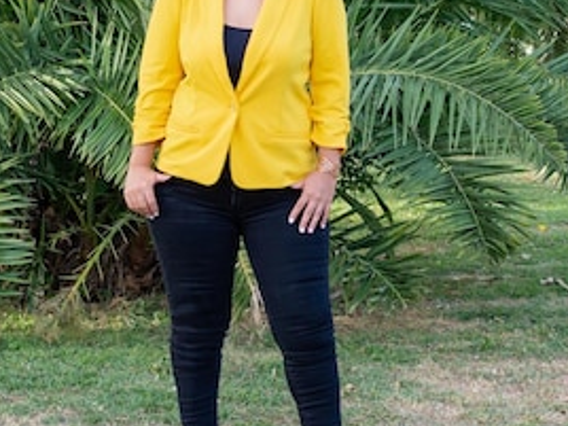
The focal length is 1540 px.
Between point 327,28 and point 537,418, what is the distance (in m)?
2.01

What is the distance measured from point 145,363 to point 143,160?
7.17 ft

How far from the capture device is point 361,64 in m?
6.03

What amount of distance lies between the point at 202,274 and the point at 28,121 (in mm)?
2203

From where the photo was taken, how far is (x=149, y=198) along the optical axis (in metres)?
4.02

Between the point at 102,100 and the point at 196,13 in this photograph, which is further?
the point at 102,100

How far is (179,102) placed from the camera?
4.03 m

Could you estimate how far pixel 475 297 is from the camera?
7660 mm

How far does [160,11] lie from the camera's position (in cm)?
406

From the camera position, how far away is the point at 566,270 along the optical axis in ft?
27.7

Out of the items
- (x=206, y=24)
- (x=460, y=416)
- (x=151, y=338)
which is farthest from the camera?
(x=151, y=338)

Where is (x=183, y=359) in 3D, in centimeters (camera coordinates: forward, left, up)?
(417, 27, -39)

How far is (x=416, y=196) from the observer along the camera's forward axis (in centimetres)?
638

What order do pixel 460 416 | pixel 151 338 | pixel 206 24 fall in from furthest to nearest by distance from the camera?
1. pixel 151 338
2. pixel 460 416
3. pixel 206 24

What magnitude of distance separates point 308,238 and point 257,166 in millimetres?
239

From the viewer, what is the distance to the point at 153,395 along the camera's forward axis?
18.4 ft

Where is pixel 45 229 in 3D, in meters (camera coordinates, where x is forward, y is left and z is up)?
(7.06, 1.10, -0.08)

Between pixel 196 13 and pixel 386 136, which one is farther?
pixel 386 136

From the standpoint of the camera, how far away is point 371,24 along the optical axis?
646 centimetres

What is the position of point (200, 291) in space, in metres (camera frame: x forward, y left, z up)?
(4.08, 0.22, -0.21)

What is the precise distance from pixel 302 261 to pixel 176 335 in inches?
17.0

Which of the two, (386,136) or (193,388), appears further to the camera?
(386,136)

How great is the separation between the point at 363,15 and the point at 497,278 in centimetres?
188
